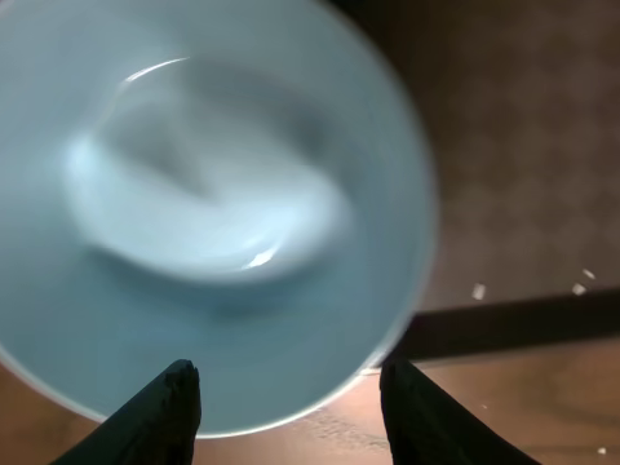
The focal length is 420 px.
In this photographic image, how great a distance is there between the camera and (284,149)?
13.6cm

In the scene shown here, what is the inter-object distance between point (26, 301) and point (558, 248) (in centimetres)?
17.3

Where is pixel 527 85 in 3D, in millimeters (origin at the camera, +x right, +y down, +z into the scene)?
(68, -46, 134)

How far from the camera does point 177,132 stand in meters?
0.13

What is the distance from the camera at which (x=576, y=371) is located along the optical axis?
6.85 inches

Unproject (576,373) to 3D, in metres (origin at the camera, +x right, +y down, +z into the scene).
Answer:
(0.108, 0.057, 0.175)

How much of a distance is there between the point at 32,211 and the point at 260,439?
128 mm

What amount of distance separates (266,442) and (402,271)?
0.12 m

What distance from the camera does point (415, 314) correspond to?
15.8cm

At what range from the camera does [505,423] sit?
7.14 inches

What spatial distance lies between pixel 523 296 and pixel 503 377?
0.126ft

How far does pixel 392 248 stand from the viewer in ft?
0.37

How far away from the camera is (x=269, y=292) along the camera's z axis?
0.15 metres

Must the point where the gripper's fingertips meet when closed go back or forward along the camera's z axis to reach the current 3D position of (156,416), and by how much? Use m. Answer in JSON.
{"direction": "back", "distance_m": 0.024}

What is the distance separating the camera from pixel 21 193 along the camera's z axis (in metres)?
0.11

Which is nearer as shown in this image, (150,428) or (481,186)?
(150,428)

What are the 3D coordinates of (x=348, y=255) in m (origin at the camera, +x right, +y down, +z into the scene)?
(0.013, 0.008, 0.146)

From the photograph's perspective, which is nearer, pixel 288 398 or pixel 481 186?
pixel 288 398

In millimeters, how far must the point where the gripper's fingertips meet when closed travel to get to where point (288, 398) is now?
23

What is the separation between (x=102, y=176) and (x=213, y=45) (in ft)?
0.18

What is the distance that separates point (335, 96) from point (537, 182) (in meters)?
0.07

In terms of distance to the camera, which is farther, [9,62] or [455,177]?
[455,177]

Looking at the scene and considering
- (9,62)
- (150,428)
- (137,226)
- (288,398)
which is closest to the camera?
(150,428)

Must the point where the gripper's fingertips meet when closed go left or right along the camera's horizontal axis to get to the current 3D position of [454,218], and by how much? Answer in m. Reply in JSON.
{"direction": "right", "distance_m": 0.056}

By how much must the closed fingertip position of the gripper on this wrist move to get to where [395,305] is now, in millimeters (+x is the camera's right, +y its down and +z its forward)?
(28, -16, 12)

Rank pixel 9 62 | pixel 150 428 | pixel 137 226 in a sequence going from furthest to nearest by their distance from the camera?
pixel 137 226 > pixel 9 62 > pixel 150 428

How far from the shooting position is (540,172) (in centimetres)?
14.3
